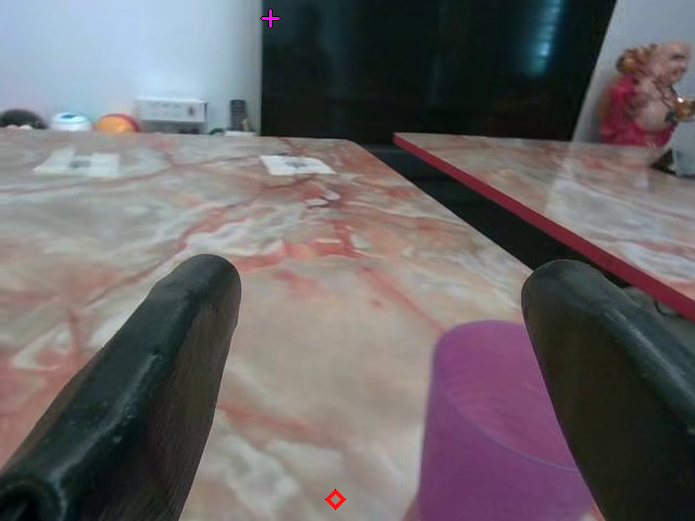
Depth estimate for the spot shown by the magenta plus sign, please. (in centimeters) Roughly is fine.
Close to 100cm.

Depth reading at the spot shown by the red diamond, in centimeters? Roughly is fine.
The depth is 19cm.

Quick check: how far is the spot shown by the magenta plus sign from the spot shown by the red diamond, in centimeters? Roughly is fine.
Approximately 106cm.

